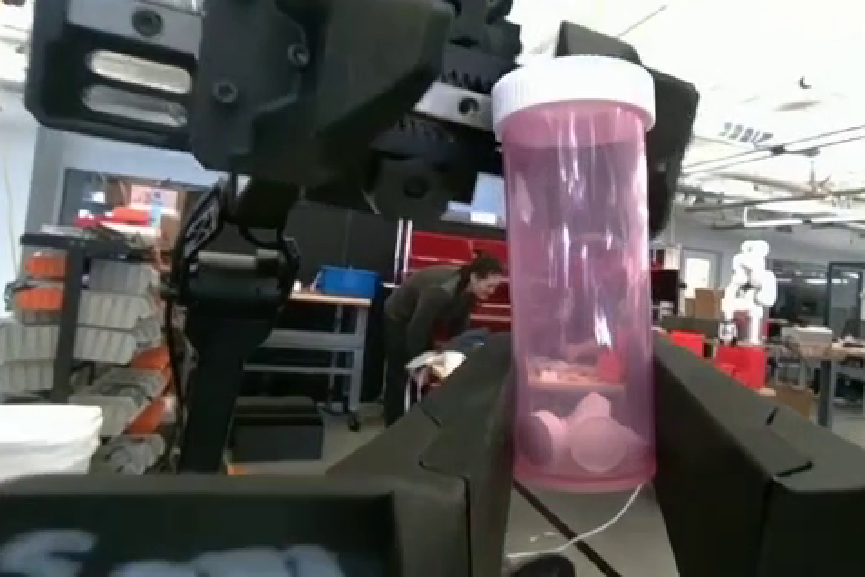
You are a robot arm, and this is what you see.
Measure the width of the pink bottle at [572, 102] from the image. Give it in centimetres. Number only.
2.2
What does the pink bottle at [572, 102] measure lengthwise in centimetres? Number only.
6.6
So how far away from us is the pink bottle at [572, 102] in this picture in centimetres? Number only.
9.1
